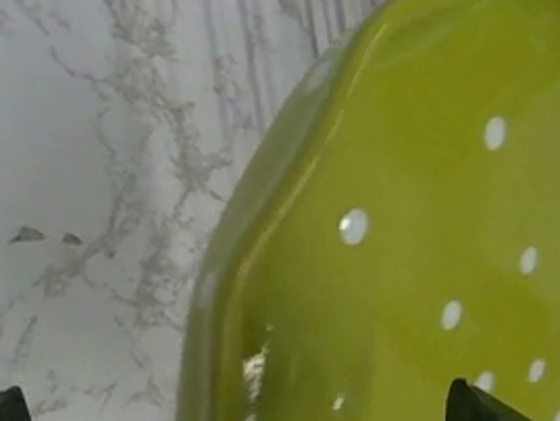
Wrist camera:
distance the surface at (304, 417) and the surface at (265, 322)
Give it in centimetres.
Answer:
3
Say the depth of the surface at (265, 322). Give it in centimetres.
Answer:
15
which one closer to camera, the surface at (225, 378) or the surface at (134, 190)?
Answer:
surface at (225, 378)
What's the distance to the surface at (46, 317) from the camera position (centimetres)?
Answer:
34
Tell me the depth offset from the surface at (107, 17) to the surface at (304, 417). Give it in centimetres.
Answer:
-23
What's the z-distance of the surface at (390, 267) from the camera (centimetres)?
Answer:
18
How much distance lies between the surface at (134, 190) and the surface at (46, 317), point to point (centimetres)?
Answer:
7
